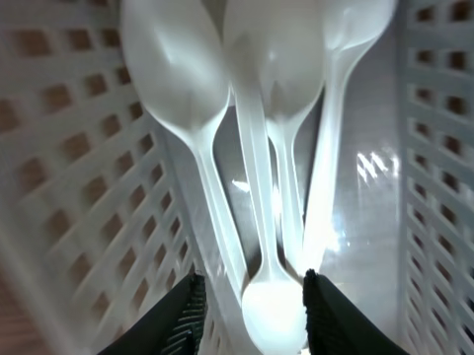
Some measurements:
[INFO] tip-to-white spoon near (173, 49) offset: 30 millimeters left; 62 millimeters up; 63 millimeters forward
